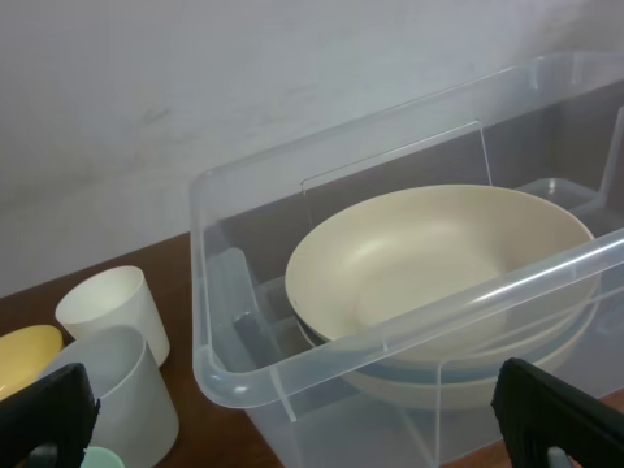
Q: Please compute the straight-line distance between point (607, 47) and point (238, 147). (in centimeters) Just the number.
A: 58.9
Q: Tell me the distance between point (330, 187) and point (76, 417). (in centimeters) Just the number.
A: 34.4
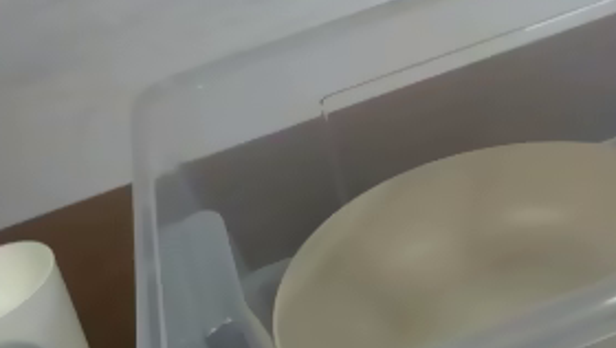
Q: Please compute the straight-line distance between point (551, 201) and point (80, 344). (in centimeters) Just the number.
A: 25.7
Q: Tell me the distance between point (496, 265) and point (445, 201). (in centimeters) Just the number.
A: 4.3
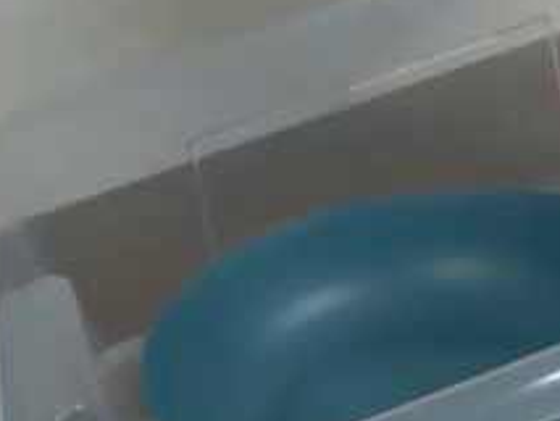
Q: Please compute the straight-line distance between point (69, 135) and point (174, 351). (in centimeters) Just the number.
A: 11.8
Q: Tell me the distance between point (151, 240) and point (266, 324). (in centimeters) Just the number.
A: 8.3
